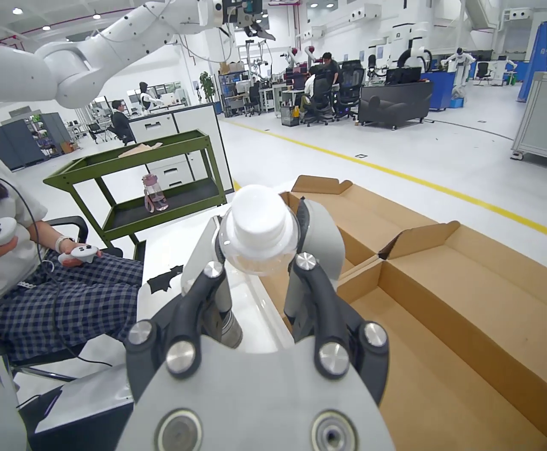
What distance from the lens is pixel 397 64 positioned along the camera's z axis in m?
3.102

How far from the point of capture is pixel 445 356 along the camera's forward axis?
26.6cm

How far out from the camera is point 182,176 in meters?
2.031

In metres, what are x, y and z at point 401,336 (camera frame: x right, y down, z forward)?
(0.212, 0.182, 0.302)

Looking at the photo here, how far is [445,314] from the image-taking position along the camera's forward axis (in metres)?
0.267

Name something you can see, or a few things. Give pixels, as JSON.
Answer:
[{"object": "small bottle", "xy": [258, 211]}]

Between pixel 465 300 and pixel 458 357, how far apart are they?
0.080 m

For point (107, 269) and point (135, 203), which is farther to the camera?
point (135, 203)

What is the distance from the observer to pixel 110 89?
547.4 centimetres

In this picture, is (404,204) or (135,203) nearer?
(135,203)

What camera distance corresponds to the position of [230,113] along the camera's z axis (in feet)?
21.098

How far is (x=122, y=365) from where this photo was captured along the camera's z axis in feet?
1.923

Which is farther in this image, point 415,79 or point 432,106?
point 432,106

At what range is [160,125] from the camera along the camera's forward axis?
166.9cm

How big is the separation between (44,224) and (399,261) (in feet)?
3.452

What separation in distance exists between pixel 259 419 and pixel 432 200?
6.627ft

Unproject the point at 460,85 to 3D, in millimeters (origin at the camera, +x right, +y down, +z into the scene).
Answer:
(4766, -3261, 4445)

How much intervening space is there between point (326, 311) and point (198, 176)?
7.166ft
